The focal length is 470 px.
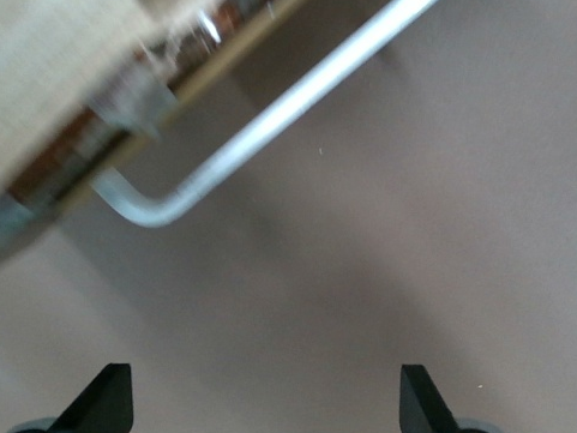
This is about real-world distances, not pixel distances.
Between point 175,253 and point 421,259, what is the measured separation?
17.8 cm

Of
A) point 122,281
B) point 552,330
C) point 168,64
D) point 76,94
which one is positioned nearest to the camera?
point 168,64

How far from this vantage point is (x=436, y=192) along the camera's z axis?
30.8 cm

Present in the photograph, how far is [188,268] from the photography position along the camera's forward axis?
35.0 centimetres

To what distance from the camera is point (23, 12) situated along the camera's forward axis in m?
0.20

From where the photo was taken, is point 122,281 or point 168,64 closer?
point 168,64

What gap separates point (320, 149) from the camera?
31.2cm

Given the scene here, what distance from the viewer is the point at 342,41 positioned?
29.0cm

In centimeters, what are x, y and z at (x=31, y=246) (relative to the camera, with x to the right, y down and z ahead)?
(-19.8, 2.3, 36.1)

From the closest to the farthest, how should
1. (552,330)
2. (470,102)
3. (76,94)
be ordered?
(76,94) → (470,102) → (552,330)

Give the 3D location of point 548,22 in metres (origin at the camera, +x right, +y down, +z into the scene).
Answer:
(0.156, -0.116, 0.270)

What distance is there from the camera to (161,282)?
0.36 meters

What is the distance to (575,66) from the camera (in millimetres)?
275

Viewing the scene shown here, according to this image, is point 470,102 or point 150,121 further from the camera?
point 470,102

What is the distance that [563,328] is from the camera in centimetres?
32.0

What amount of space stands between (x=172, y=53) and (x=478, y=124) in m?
0.21

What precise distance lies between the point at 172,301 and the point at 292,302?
0.304 ft

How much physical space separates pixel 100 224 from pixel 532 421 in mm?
354

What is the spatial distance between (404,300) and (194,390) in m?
0.18

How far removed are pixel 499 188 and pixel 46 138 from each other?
0.863ft

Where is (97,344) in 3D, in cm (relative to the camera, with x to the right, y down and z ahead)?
(-15.4, 10.4, 38.0)

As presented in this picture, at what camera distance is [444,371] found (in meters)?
0.34

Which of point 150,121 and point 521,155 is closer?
point 150,121
